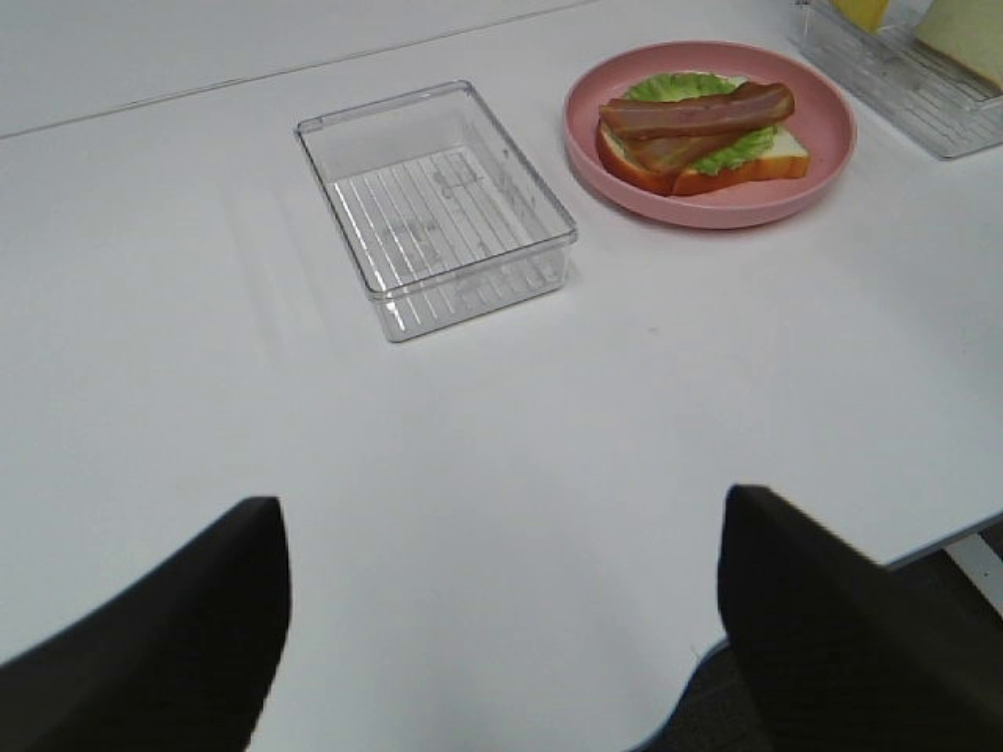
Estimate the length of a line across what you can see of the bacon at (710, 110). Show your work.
Actual size ~ 13.3 cm
Endpoints: (606, 124), (793, 100)
Size in the image = sqrt((793 - 606)**2 + (124 - 100)**2) = 189 px
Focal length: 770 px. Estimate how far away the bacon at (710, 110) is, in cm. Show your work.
Depth = focal length * actual size / size in the image = 770 * 13.3 / 189 = 54.2 cm
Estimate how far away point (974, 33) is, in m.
0.624
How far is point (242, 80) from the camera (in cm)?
67.6
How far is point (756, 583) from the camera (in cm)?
10.6
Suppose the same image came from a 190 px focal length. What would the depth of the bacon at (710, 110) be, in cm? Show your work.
Depth = focal length * actual size / size in the image = 190 * 13.3 / 189 = 13.4 cm
